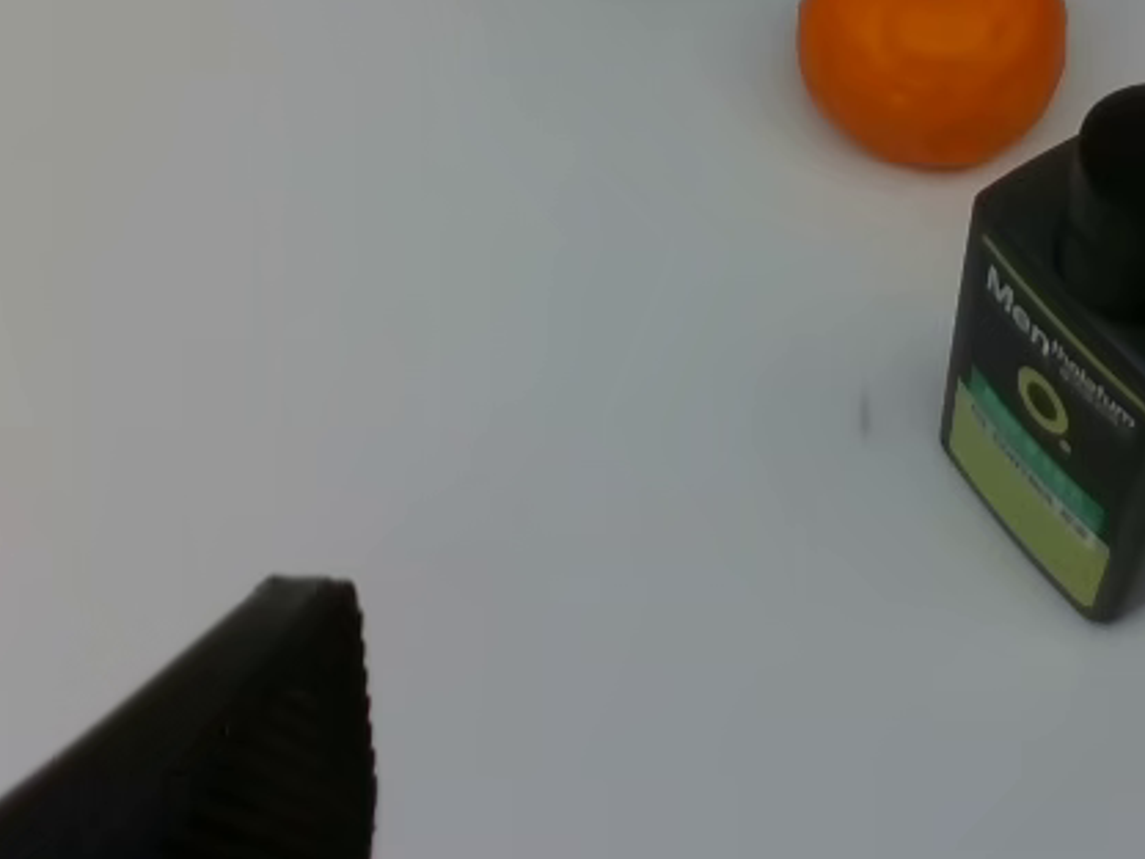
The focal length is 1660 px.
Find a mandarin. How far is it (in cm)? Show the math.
Location: (928, 34)
Opposite edges: (799, 39), (1066, 39)
Size in pixels = 1066 - 799 = 267 px
Physical size: about 7.2 cm
Distance = focal length * physical size / size in pixels = 1660 * 7.2 / 267 = 44.8 cm
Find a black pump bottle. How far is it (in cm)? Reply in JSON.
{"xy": [1116, 373], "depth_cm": 31.8}
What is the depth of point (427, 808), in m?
0.361
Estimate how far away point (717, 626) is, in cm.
38.6
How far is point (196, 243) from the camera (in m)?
0.449
